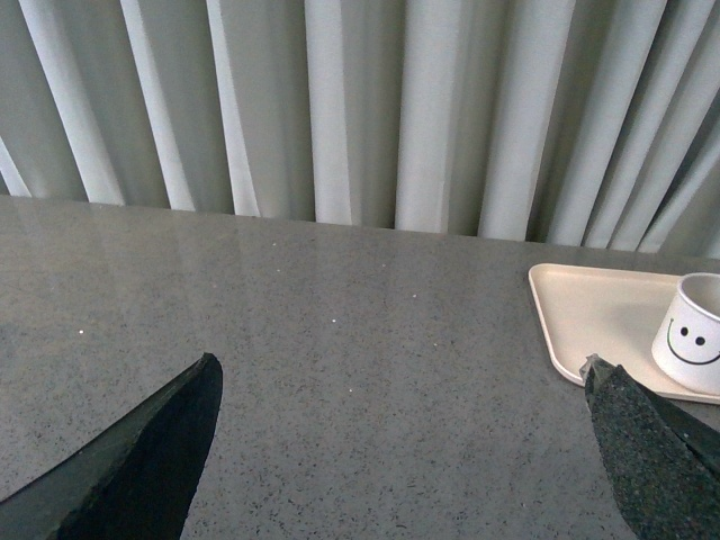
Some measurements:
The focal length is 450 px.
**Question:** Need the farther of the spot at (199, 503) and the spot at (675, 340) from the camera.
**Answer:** the spot at (675, 340)

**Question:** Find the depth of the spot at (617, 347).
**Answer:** 18.7 inches

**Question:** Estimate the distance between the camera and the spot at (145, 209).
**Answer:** 30.0 inches

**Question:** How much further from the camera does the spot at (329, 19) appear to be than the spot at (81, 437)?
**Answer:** 6.8 inches

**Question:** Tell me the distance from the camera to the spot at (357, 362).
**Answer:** 17.7 inches

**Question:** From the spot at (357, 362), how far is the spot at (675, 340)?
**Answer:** 12.0 inches

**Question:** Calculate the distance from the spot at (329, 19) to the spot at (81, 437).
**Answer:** 20.2 inches

